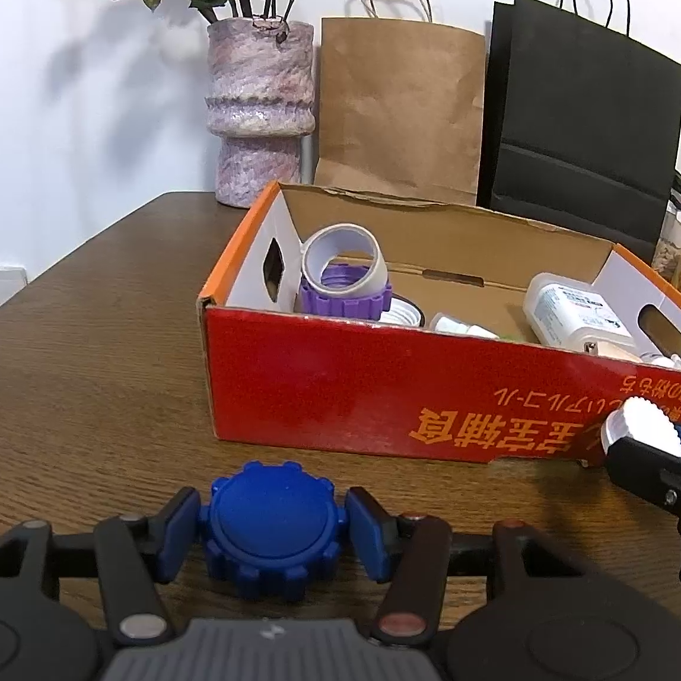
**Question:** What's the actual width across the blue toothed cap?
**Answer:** 4 cm

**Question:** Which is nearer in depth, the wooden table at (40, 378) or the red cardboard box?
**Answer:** the red cardboard box

